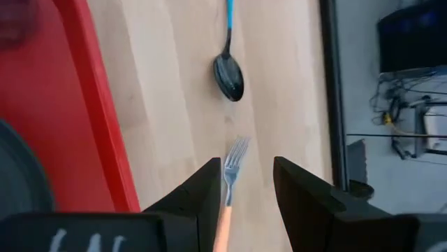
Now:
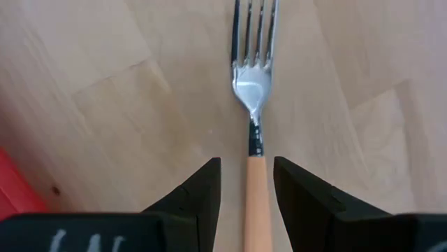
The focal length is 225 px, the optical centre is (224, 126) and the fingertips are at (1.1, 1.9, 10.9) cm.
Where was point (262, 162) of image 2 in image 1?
[229, 208]
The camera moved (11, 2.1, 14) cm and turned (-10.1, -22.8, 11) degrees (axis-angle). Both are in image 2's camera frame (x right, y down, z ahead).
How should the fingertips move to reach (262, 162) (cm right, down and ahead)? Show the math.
In image 1: (229, 208)
Lens distortion: small
With the camera's turn undone = (229, 208) rotated by (10.1, 22.8, -11) degrees = (335, 160)
Parallax in x = 335 − 262 = 73 px
Pixels from centre = 335 − 224 = 111 px
Depth = (focal length × move right − pixels from centre × move ahead) ÷ parallax = (225 × 11 − 111 × 14) ÷ 73 = (2475 − 1554) ÷ 73 = 921 ÷ 73 = 12.6 cm
Right of the camera = (x − centre x) × depth ÷ focal length = (262 − 224) × 12.6 ÷ 225 = 2.1 cm
Down from the camera = (y − centre y) × depth ÷ focal length = (162 − 126) × 12.6 ÷ 225 = 2.0 cm
Offset = (right, down, depth) − fingertips = (2.1, 2.0, 12.6) − (1.1, 1.9, 10.9) = (1.0, 0.1, 1.7) cm
Is that point where the fingertips would close? no
